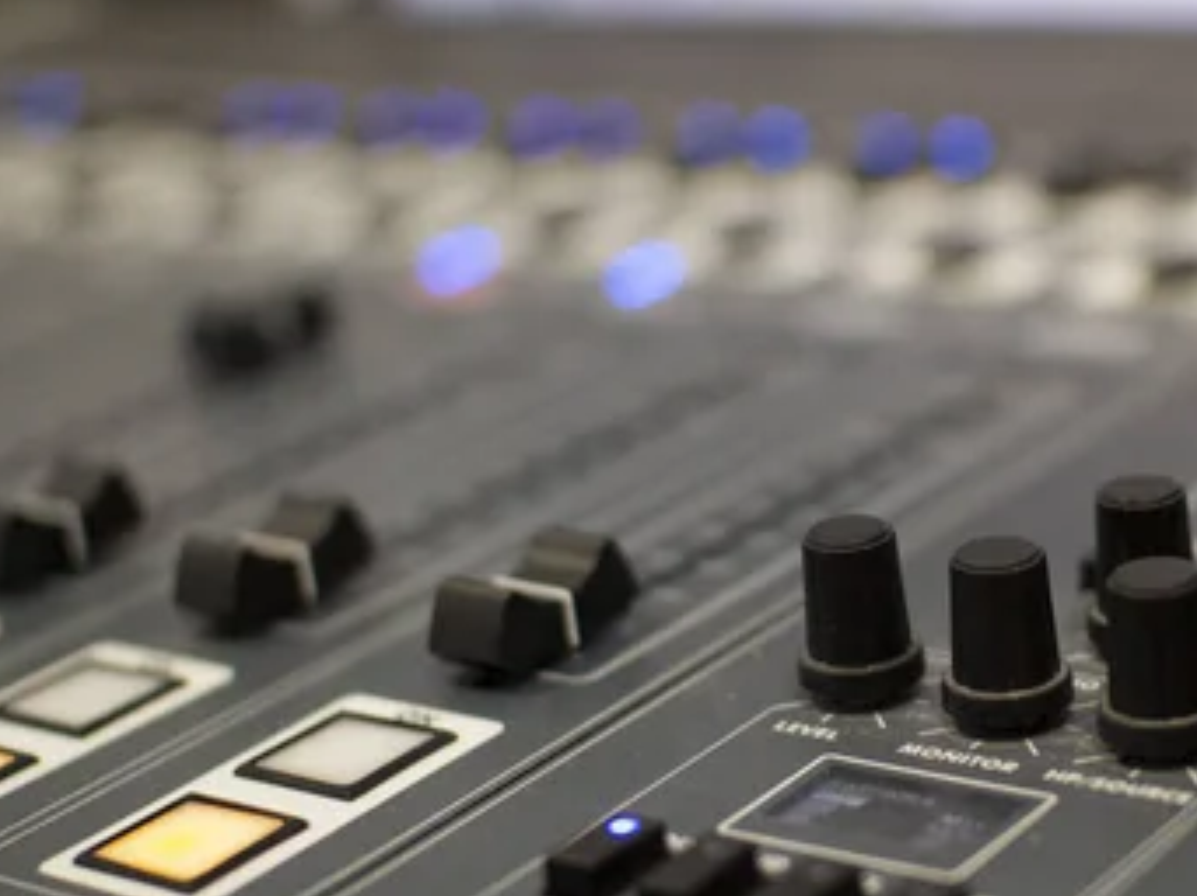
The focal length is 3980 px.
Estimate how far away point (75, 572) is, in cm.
43.4
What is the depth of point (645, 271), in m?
0.543
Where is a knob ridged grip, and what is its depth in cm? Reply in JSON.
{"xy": [855, 617], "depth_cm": 37.4}
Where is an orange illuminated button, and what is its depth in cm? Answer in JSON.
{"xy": [190, 841], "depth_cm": 35.9}
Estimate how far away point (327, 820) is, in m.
0.361
